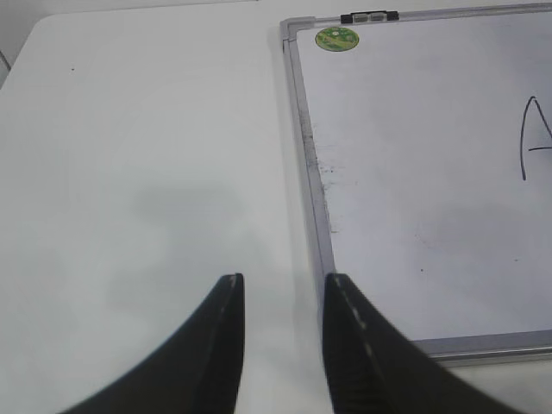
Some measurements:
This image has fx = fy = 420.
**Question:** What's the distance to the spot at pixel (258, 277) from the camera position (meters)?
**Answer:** 0.334

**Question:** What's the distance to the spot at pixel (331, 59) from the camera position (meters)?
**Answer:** 0.508

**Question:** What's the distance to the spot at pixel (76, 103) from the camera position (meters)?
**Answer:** 0.478

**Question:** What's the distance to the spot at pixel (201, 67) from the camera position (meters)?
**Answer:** 0.515

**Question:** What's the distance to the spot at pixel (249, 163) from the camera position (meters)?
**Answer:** 0.413

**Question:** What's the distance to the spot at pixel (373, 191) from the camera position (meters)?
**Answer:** 0.382

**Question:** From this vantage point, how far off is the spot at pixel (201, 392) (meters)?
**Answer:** 0.066

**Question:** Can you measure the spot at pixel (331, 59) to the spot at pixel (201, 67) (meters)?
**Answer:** 0.157

